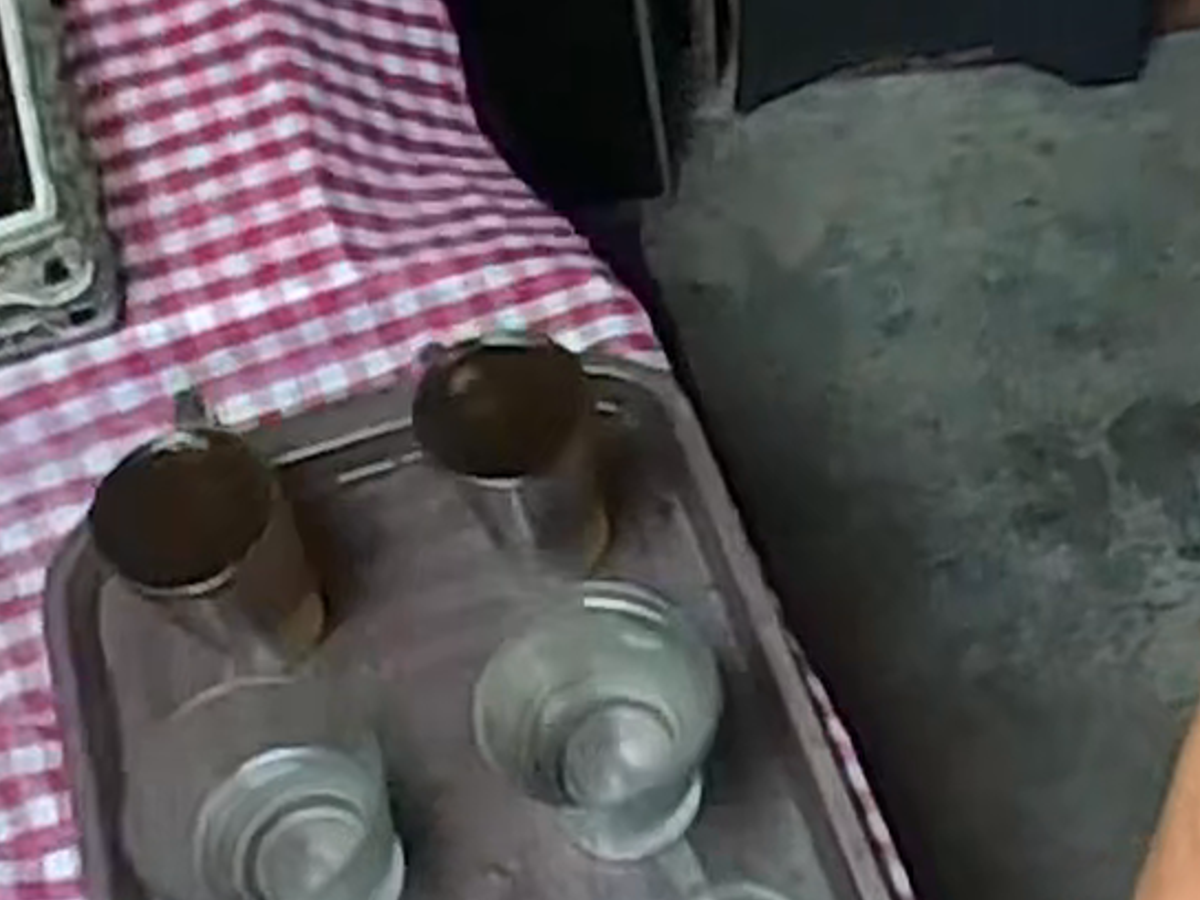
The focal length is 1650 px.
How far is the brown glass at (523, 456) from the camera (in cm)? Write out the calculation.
Endpoints: (523, 333), (523, 568)
True span ≈ 10.2 cm
Apparent span = 568 - 333 = 235 px
Distance from the camera = focal length * true span / apparent span = 1650 * 10.2 / 235 = 71.6 cm
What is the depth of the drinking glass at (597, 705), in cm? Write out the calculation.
Endpoints: (506, 637), (697, 815)
True span ≈ 10.5 cm
Apparent span = sqrt((697 - 506)^2 + (815 - 637)^2) = 261 px
Distance from the camera = focal length * true span / apparent span = 1650 * 10.5 / 261 = 66.4 cm
